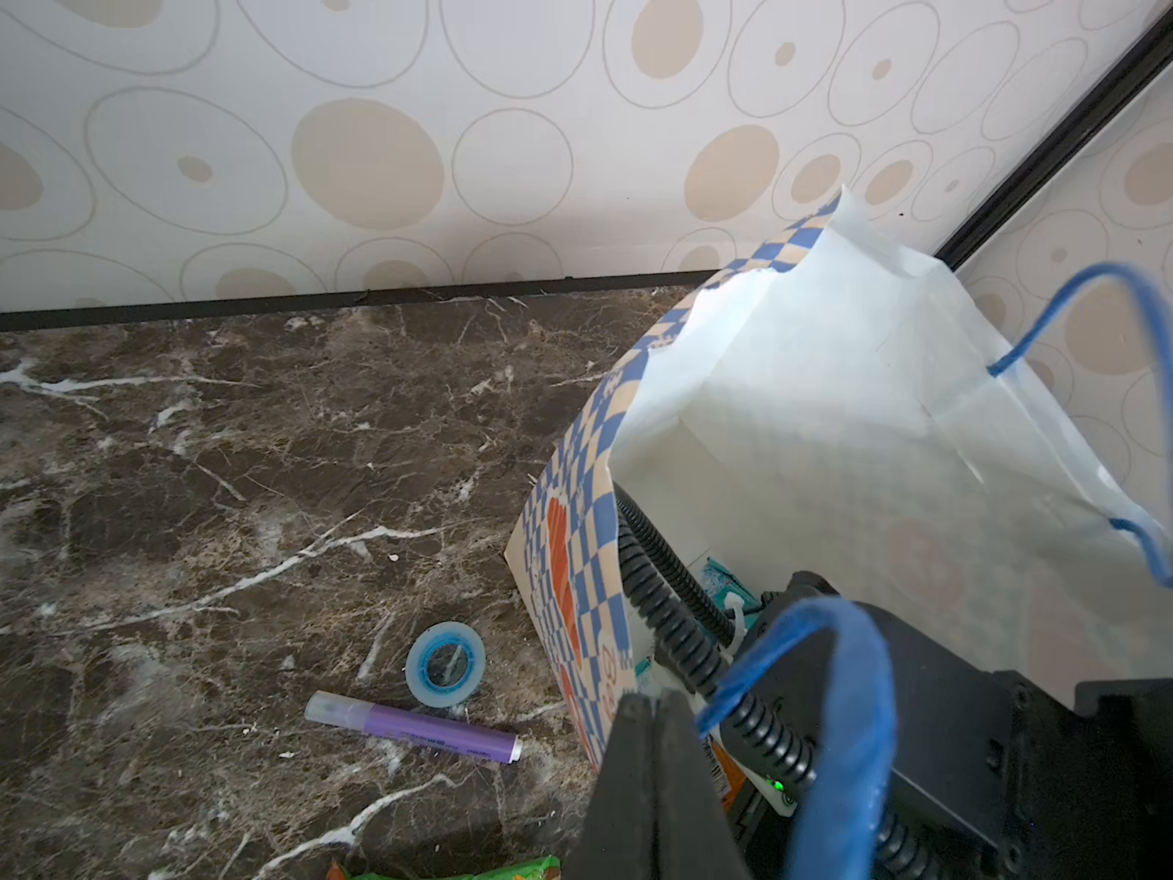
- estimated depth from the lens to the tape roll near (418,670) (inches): 12.6
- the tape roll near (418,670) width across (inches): 2.0
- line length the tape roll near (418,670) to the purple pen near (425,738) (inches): 1.5
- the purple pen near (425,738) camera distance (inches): 12.2
